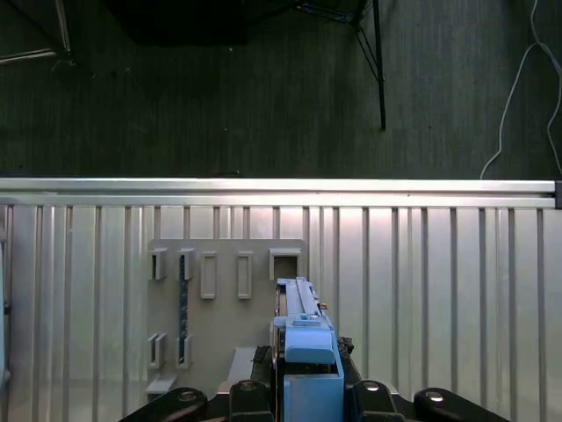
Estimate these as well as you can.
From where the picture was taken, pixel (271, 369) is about 5.4 inches away.
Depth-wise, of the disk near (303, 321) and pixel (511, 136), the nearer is the disk near (303, 321).
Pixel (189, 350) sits 17.1 inches from the camera.
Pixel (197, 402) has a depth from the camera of 4.1 inches.
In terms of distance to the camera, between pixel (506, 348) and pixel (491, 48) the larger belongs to pixel (491, 48).
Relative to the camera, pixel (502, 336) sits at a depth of 18.1 inches.
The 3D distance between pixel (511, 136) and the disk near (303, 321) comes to 57.7 inches.
